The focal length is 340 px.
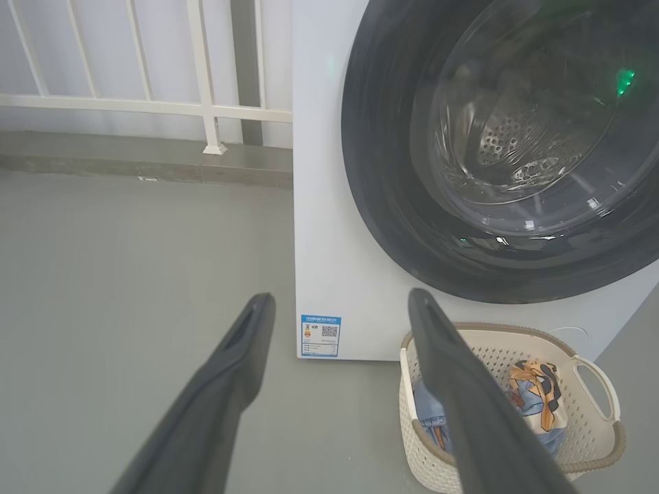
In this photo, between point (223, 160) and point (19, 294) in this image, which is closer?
point (19, 294)

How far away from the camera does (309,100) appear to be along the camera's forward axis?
35.3cm

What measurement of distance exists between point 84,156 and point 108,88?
9.33 inches

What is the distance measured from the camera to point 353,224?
0.439 m

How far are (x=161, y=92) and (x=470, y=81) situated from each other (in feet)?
3.604

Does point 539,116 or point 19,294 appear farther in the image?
point 19,294

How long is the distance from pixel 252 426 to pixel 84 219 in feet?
2.589

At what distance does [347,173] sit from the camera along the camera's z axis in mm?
379

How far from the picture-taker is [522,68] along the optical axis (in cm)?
35.1

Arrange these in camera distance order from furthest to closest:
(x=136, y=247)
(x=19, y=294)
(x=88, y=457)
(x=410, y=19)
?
(x=136, y=247) → (x=19, y=294) → (x=88, y=457) → (x=410, y=19)

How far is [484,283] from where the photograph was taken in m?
0.449

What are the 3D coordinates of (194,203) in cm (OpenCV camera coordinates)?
(-41.5, -13.5, 106.6)

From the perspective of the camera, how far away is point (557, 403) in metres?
0.470

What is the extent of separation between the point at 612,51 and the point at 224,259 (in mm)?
804

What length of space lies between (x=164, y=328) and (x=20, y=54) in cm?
103.8

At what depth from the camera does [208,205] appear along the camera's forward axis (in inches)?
41.38

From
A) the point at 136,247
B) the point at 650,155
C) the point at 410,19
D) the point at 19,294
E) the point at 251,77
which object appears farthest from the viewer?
the point at 251,77

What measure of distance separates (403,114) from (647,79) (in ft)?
0.898

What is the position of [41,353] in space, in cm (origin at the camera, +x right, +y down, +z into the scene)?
(-50.3, 18.7, 60.9)

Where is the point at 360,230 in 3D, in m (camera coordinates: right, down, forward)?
(0.041, -0.021, 0.443)

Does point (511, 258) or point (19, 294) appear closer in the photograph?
point (511, 258)

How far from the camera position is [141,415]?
53.3 cm

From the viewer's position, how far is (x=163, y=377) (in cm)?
58.8
